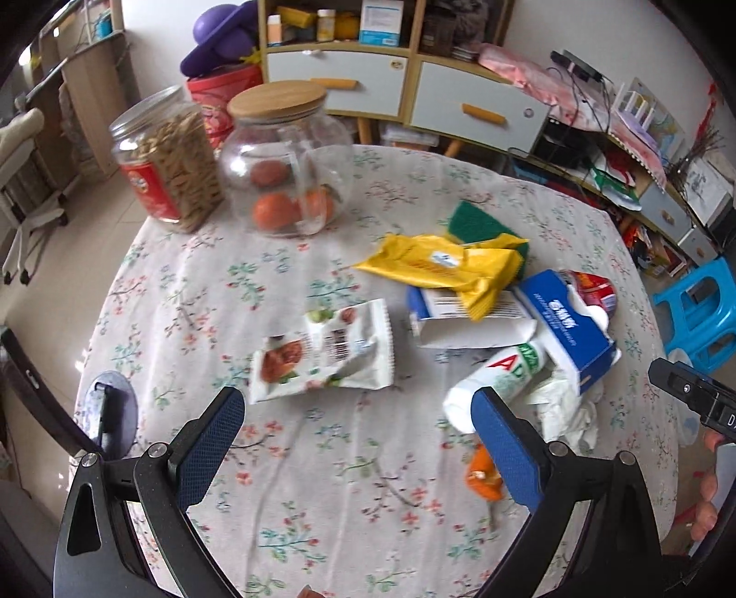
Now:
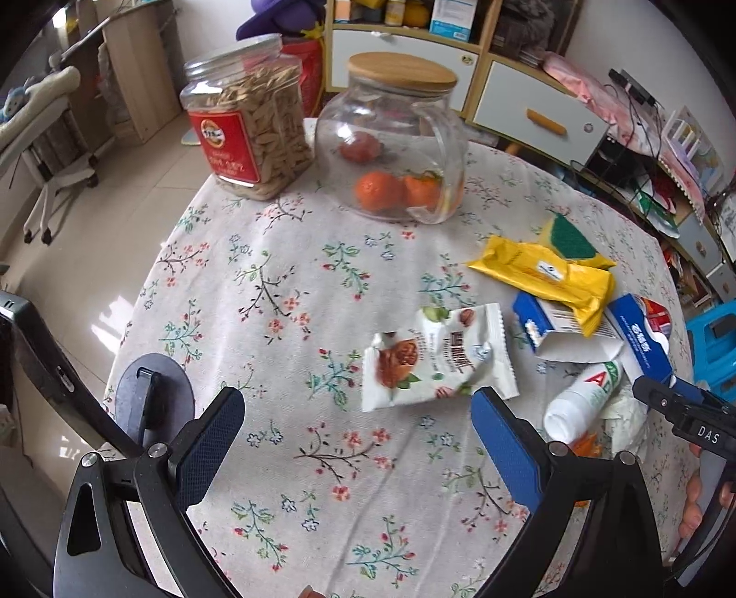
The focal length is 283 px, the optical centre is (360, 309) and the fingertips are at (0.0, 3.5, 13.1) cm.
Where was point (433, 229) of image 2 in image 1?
[325, 238]
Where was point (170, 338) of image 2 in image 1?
[119, 357]
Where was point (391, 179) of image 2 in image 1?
[283, 200]
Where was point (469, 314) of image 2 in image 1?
[351, 312]
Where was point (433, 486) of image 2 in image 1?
[326, 475]
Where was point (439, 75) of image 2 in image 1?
[303, 97]
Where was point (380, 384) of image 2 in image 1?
[262, 380]
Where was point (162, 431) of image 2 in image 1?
[117, 433]
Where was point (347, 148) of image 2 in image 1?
[242, 180]
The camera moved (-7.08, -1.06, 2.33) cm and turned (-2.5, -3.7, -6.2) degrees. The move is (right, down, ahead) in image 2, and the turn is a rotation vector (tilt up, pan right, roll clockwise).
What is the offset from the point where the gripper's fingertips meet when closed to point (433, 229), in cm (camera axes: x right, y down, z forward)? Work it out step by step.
Same point in image 1: (325, 238)
Lens distortion: small
Corrected for the turn = (325, 238) rotated by (2.5, 3.7, 6.2) degrees = (352, 223)
Disparity in x = 352 − 433 = -81 px
Pixels from centre = 352 − 360 = -8 px
Depth = (focal length × move right − pixels from centre × move ahead) ÷ disparity = (283 × (-7.08) − (-8) × 2.33) ÷ (-81) = (-2003.64 − (-18.64)) ÷ (-81) = -1985 ÷ (-81) = 24.5 cm
Right of the camera ≈ 6.6 cm
Down from the camera ≈ -7.3 cm
Offset = (right, down, depth) − fingertips = (6.6, -7.3, 24.5) − (0.0, 3.5, 13.1) = (6.6, -10.8, 11.4) cm
Between the fingers? no
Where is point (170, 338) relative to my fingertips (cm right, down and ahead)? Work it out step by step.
Same point in image 1: (119, 357)
Lens distortion: too large to triangulate
Depth ≈ 19.0 cm
Right of the camera ≈ -15.3 cm
Down from the camera ≈ 2.3 cm
Offset = (right, down, depth) − fingertips = (-15.3, 2.3, 19.0) − (0.0, 3.5, 13.1) = (-15.3, -1.2, 5.9) cm
Between the fingers? no
